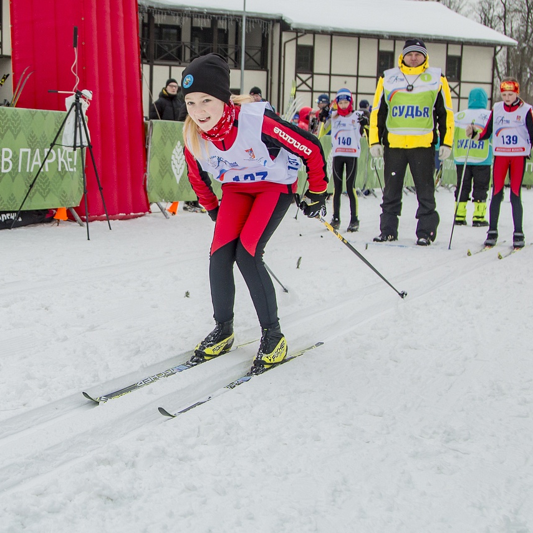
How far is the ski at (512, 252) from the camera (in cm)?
728.1
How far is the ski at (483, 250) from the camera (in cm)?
749.6
